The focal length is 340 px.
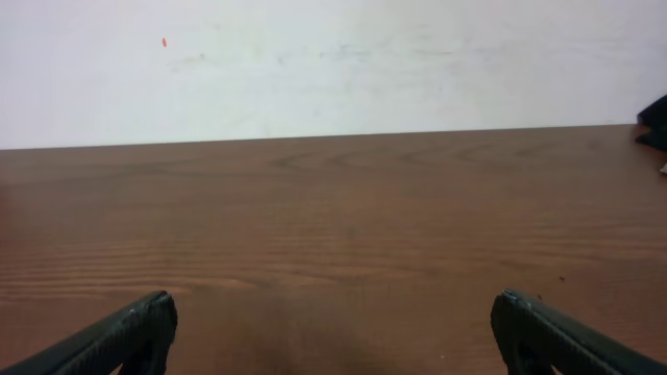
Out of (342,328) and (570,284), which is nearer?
(342,328)

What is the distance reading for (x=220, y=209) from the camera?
0.42m

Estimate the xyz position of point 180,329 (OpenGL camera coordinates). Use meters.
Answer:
(-0.128, -0.116, -0.277)

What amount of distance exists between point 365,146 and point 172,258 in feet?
1.14

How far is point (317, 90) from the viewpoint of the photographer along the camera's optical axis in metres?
0.57

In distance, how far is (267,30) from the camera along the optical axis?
1.721ft

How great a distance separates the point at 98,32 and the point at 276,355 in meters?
0.55

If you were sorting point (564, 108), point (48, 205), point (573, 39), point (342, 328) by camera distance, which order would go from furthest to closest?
1. point (564, 108)
2. point (573, 39)
3. point (48, 205)
4. point (342, 328)

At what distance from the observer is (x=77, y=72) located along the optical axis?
1.757 feet

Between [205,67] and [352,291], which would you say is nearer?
[352,291]

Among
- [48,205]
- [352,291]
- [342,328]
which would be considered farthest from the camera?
[48,205]

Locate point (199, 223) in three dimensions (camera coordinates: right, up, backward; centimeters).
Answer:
(-16.2, -4.1, -40.1)

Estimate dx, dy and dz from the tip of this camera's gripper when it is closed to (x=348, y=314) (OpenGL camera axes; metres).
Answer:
(0.012, -0.073, -0.192)

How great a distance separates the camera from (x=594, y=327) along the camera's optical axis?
0.27 m

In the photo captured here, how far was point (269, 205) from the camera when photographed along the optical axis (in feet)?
1.41

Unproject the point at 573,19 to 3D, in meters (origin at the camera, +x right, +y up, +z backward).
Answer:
(0.389, 0.277, -0.548)

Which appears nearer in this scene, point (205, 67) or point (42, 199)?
point (42, 199)

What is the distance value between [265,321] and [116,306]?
0.14m

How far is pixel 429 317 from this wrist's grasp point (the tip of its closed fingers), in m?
0.22

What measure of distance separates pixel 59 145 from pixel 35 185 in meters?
0.14

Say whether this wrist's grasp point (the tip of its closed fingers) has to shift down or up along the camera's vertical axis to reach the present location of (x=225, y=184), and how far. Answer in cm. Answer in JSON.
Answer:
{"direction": "up", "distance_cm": 3.9}

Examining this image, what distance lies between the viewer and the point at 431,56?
0.56 metres

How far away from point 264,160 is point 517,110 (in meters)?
0.47

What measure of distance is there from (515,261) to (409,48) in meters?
0.38

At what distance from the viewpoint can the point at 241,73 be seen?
0.55 metres

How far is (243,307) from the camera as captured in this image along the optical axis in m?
0.29

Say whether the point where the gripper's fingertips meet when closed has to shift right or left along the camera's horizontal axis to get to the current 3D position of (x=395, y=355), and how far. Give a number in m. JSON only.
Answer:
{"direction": "right", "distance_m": 0.046}
